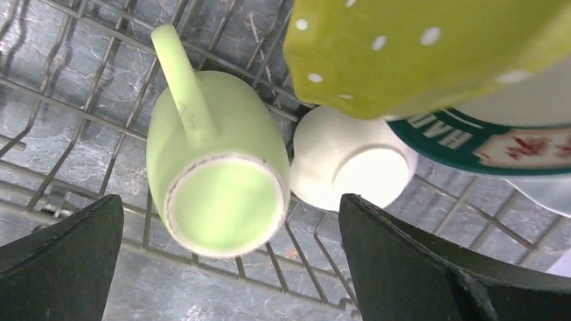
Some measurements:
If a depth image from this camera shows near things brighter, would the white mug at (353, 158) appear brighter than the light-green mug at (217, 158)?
no

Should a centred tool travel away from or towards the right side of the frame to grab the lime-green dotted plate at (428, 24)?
towards

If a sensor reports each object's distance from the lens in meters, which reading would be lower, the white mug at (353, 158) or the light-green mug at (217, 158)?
the light-green mug

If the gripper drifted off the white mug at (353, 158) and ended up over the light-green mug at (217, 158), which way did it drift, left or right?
left

